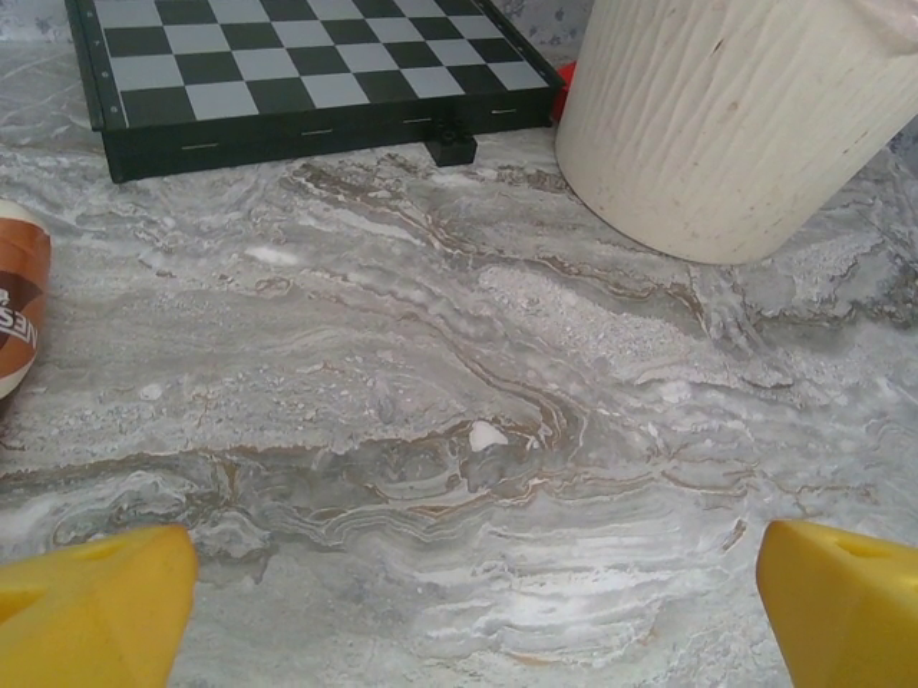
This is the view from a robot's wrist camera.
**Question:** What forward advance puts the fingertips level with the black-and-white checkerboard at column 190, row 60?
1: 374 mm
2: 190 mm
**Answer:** 1: 374 mm

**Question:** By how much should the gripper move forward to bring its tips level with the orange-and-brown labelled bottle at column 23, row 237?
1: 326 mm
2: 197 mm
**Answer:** 2: 197 mm

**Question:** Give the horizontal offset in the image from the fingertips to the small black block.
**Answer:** Left by 18 mm

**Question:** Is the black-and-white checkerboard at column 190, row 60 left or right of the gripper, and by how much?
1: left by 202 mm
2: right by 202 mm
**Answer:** 1: left by 202 mm

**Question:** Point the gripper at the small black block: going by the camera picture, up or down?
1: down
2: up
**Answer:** 2: up

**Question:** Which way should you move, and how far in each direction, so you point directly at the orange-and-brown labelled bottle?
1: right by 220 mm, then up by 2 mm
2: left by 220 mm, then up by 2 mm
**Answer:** 2: left by 220 mm, then up by 2 mm

